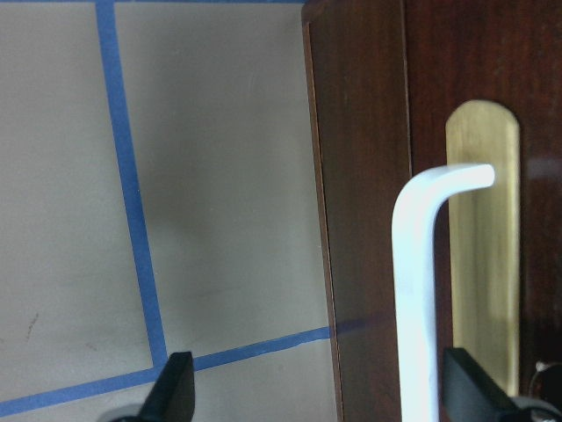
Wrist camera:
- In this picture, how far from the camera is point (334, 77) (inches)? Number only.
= 9.4
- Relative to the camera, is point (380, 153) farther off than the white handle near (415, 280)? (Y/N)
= Y
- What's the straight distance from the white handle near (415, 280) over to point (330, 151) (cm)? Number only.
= 14.4
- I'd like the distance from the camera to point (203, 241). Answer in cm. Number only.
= 27.0
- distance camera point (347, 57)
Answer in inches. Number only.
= 8.7
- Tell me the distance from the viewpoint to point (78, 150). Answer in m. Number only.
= 0.240
